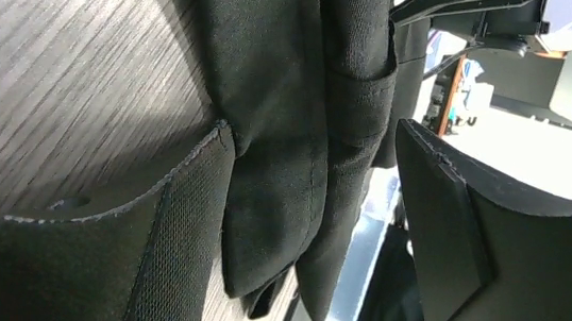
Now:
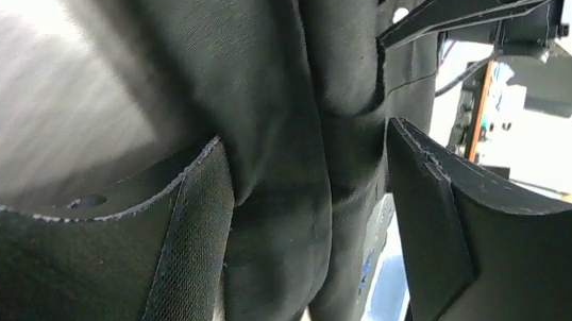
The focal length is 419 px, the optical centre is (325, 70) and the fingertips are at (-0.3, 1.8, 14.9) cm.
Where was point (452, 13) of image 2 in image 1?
out of view
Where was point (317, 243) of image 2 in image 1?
[314, 189]
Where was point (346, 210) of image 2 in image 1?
[348, 170]
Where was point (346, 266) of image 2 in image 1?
[342, 223]
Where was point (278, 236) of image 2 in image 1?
[278, 181]
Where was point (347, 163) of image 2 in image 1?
[357, 125]
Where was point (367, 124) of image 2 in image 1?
[380, 90]
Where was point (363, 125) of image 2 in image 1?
[376, 90]
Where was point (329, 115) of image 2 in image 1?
[344, 76]
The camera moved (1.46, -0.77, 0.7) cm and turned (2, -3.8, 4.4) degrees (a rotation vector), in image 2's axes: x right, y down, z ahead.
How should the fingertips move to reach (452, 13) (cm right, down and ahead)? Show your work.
In image 1: out of view, so can't triangulate
Depth: about 16.4 cm
Right of the camera = (x - centre x) * depth / focal length = (452 - 325) * 16.4 / 419 = 5.0 cm
Down from the camera = (y - centre y) * depth / focal length = (13 - 70) * 16.4 / 419 = -2.2 cm
Offset = (right, down, depth) - fingertips = (5.0, -2.2, 16.4) - (-0.3, 1.8, 14.9) = (5.3, -4.0, 1.5) cm
Between the fingers? no
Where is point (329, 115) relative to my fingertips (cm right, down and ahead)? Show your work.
In image 1: (344, 76)
Lens distortion: small
Corrected for the turn = (344, 76) rotated by (-2, 3.8, -4.4) degrees = (373, 88)
Shift in x = 373 - 329 = 44 px
Pixels from centre = 373 - 325 = 48 px
Depth = (focal length * move right - pixels from centre * move ahead) / shift = (419 * 1.46 - 48 * 0.7) / 44 = (611.74 - 33.6) / 44 = 578.14 / 44 = 13.1 cm
Right of the camera = (x - centre x) * depth / focal length = (329 - 325) * 13.1 / 419 = 0.1 cm
Down from the camera = (y - centre y) * depth / focal length = (115 - 70) * 13.1 / 419 = 1.4 cm
Offset = (right, down, depth) - fingertips = (0.1, 1.4, 13.1) - (-0.3, 1.8, 14.9) = (0.4, -0.4, -1.8) cm
Between the fingers? maybe
